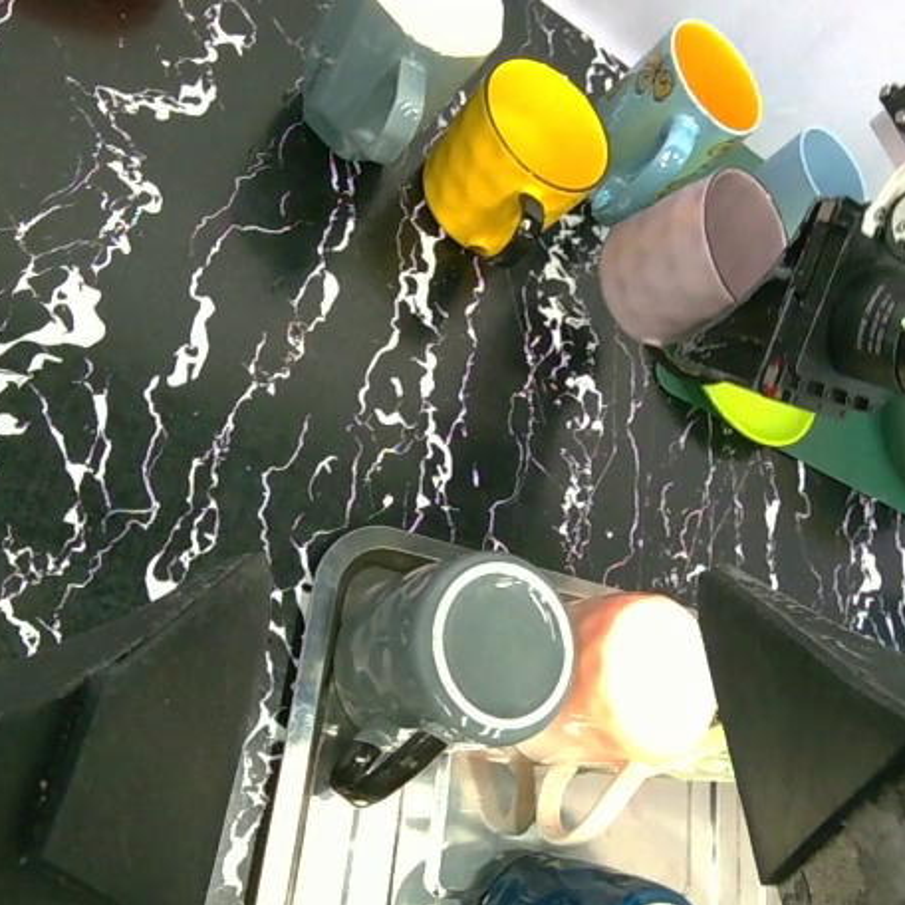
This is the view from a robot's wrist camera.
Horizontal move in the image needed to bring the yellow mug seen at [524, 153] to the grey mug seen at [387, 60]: left.
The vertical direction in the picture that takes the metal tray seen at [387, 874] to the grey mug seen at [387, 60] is up.
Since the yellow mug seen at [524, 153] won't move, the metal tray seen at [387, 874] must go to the right in the image to meet it.
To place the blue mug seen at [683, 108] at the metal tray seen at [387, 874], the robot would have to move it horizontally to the left in the image.
